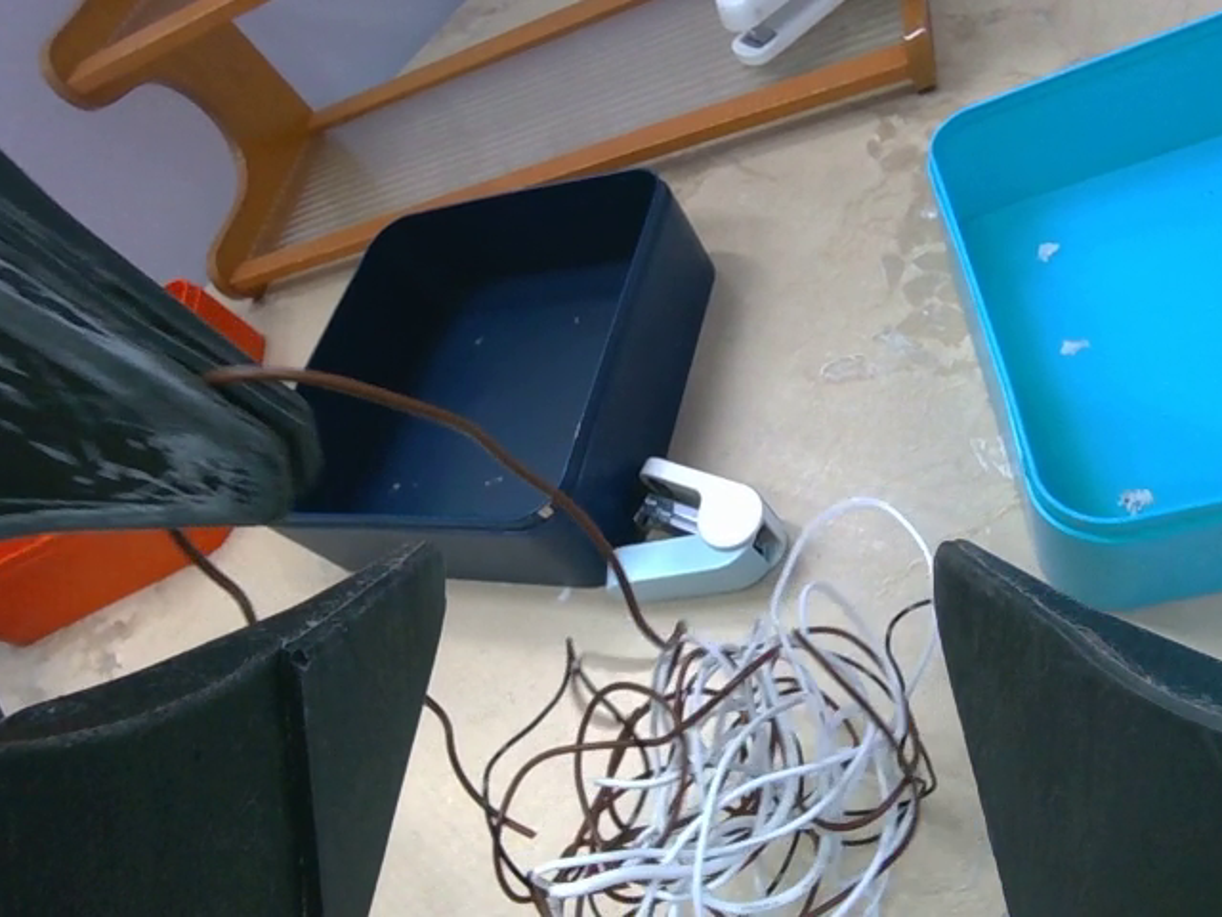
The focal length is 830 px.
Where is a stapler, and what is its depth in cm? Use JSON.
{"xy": [716, 530], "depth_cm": 30.2}
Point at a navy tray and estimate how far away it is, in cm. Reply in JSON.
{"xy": [526, 300], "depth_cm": 46.1}
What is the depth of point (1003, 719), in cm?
11.6
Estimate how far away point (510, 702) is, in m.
0.34
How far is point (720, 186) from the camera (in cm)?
44.5
